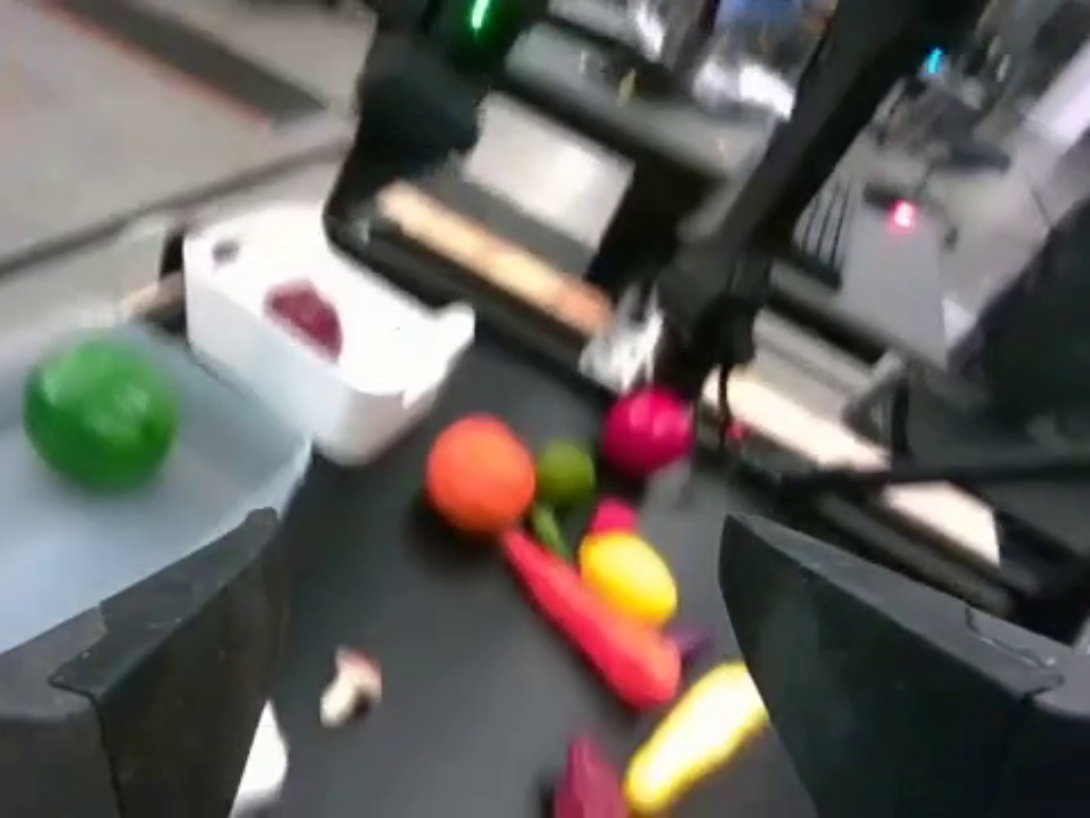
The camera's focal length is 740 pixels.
Could you tell me the width of the green pepper at 101,407 in m? Digits only.
=> 0.088
How far apart, point to point, are the red pepper at 630,650 and the green pepper at 101,407 in m? Digits only.
=> 0.347
Camera-to-green pepper at 101,407 range in m? Digits only.
=> 0.418
